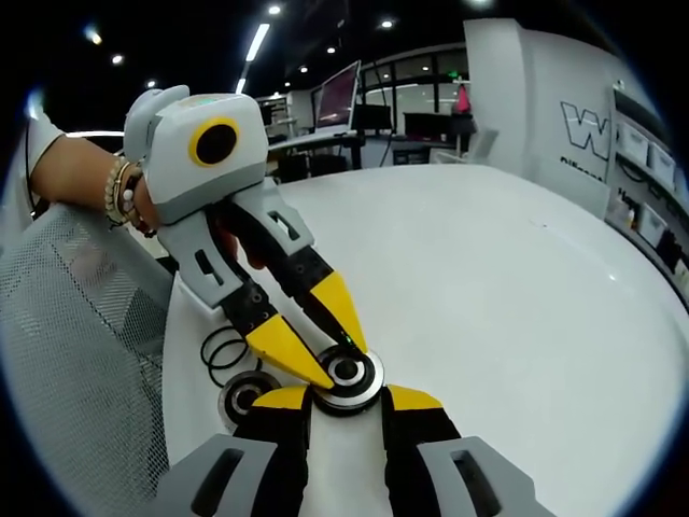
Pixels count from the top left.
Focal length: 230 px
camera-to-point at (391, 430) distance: 73 mm.
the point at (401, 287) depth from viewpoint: 201 mm.
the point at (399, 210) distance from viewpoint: 347 mm.
